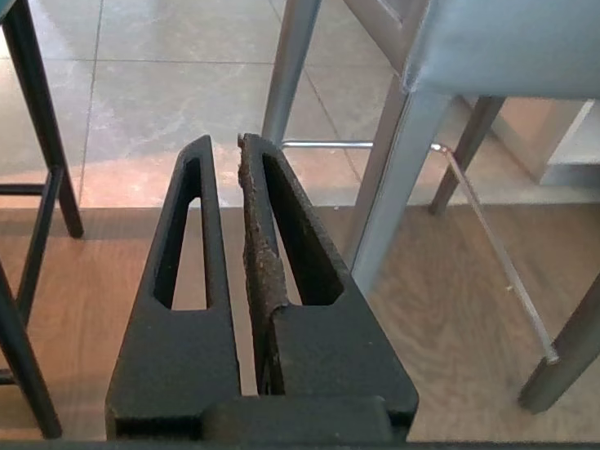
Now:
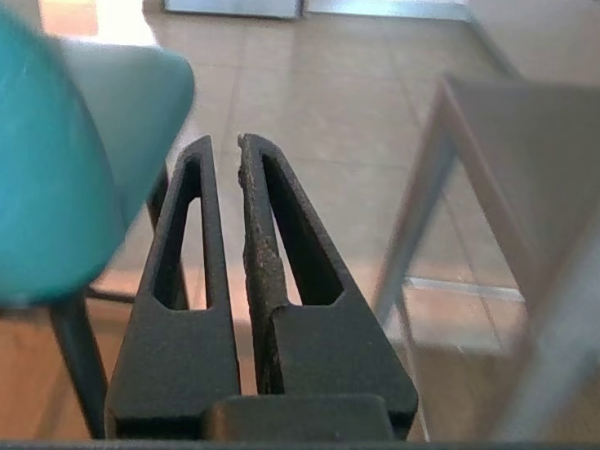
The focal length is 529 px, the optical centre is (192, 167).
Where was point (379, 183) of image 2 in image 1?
[251, 78]
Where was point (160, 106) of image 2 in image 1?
out of view
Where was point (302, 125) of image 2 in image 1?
[173, 32]
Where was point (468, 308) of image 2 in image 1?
[340, 173]
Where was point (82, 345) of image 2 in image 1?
out of view
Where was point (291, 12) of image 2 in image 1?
out of view
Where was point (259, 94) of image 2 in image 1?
[127, 6]
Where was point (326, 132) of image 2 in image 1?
[197, 37]
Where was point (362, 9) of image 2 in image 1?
out of view
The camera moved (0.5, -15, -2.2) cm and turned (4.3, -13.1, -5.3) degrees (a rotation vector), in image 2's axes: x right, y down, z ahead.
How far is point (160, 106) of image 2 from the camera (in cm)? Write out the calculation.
Same point in image 1: out of view, so can't triangulate
Depth ≈ 55.2 cm
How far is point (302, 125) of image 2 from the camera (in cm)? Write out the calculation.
Same point in image 1: (173, 32)
Lens distortion: small
Without the rotation = (173, 32) rotated by (-4.3, 13.1, 5.3) degrees = (305, 76)
Shift in y = 76 − 125 = -49 px
Pixels from centre = 76 − 167 = -91 px
Depth = (focal length × move down − pixels from centre × move ahead) / shift = (529 × (-15) − (-91) × (-2.2)) / (-49) = (-7935 − 200.2) / (-49) = -8135.2 / (-49) = 166.0 cm
